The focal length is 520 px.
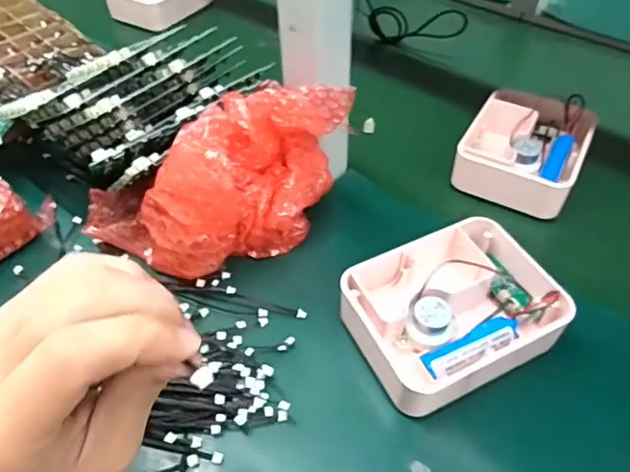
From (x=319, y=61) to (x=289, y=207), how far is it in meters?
0.11

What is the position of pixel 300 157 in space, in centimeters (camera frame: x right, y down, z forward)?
(-1.2, -6.1, 40.9)

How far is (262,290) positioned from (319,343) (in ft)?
0.21

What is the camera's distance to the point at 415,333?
344mm

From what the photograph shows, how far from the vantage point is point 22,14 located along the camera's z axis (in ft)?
2.09

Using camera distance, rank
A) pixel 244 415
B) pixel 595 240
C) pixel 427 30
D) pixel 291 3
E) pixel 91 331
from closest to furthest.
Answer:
pixel 91 331 → pixel 244 415 → pixel 291 3 → pixel 595 240 → pixel 427 30

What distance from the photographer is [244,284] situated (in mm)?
403

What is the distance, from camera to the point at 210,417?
12.93 inches

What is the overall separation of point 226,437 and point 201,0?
0.65 m

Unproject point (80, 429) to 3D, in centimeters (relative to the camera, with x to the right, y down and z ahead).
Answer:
(-8.6, 7.1, 19.2)

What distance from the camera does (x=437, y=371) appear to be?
1.056 ft

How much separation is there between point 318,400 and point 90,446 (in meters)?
0.17

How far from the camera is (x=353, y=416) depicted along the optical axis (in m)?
0.34

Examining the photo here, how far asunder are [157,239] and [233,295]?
70mm

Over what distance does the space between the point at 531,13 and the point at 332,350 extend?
56.9 centimetres

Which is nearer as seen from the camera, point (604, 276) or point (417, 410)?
point (417, 410)

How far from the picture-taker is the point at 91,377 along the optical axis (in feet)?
0.52

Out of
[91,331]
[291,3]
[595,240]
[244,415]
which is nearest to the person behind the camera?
[91,331]

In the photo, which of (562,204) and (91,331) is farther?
(562,204)

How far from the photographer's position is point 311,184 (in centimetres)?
40.2

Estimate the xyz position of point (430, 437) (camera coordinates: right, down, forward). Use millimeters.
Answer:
(71, 123, 321)

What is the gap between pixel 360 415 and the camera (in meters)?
0.33

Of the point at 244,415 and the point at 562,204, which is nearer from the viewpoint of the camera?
the point at 244,415
